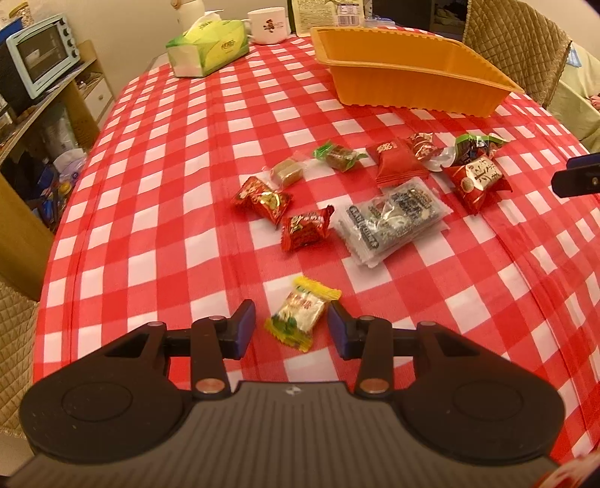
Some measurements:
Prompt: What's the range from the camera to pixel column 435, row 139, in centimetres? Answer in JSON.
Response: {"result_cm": 26.2}

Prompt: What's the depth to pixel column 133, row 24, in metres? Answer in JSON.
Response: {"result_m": 0.837}

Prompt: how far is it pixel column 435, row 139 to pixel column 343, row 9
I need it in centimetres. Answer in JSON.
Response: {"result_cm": 52.3}

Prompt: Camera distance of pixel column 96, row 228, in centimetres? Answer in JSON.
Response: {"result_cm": 23.8}

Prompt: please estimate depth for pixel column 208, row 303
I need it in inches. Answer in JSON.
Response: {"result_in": 7.2}

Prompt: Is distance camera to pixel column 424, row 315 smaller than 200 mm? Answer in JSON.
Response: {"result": true}

